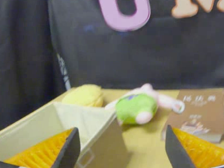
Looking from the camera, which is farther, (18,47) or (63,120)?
(18,47)

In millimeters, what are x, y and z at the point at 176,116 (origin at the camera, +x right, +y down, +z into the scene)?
(192, 118, 504)

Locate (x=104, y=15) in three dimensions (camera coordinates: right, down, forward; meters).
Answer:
(-0.047, -0.434, 0.904)

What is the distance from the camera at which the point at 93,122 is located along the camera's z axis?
0.401 meters

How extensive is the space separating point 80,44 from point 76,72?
0.685 ft

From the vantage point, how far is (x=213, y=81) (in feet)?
2.602

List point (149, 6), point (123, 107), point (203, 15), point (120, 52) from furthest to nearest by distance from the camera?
point (120, 52) → point (149, 6) → point (203, 15) → point (123, 107)

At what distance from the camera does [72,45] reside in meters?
1.037

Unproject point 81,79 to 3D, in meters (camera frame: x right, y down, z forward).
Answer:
(-0.203, -0.027, 1.134)

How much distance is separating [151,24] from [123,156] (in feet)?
2.327

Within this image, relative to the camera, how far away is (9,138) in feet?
1.091

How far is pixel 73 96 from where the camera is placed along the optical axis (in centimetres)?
70.1

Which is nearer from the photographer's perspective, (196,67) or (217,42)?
(217,42)

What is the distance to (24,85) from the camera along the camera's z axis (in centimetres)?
87.5

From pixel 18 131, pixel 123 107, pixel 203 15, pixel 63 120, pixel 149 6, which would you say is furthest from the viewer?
pixel 149 6

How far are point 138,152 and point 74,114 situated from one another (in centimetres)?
20.4

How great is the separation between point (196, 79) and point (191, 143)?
821 mm

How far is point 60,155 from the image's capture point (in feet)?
0.342

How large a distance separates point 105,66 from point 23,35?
20.61 inches

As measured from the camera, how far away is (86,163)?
0.262 m

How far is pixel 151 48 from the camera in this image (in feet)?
2.874

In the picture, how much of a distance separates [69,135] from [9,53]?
845 millimetres

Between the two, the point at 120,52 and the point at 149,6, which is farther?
the point at 120,52
